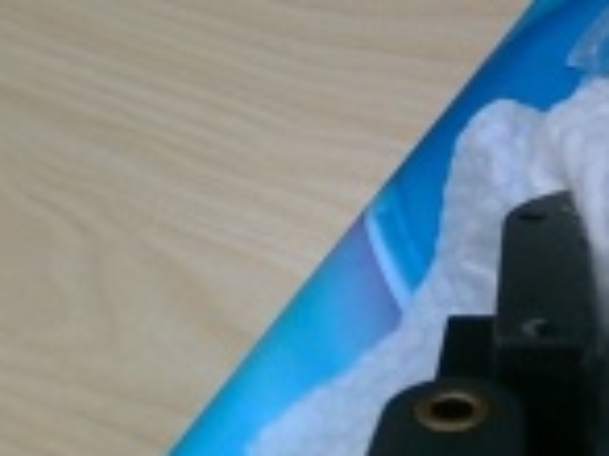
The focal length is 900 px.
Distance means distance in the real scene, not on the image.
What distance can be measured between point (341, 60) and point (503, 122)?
16.2 cm

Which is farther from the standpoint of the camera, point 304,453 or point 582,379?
point 304,453

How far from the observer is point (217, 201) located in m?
0.241

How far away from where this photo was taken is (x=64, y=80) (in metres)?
0.291

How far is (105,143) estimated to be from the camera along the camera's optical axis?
26.7 centimetres

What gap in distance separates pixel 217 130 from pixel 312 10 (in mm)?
55

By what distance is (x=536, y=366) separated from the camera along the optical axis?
0.234 feet

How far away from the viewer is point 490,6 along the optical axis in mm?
265

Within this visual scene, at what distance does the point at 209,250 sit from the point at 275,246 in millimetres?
16

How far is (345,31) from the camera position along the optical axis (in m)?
0.275

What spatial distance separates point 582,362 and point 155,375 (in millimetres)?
151

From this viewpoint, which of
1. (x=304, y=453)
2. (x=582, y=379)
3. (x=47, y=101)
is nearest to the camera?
(x=582, y=379)

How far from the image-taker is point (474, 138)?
4.30 inches

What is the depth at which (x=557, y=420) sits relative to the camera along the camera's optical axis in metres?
0.072

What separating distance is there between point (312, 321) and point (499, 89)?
0.050 metres

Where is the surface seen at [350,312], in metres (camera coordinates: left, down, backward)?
(-0.006, 0.011, -0.118)

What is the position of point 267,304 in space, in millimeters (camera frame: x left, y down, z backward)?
(7, 17, -215)

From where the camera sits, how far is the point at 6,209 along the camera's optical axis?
10.20 inches

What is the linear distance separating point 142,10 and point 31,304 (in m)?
0.113

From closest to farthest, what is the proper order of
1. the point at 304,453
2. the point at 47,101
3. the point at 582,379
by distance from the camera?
the point at 582,379 → the point at 304,453 → the point at 47,101

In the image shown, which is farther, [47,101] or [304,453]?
[47,101]

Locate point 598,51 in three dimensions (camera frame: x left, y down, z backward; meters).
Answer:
(-0.047, -0.029, -0.139)

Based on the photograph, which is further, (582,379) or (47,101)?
(47,101)
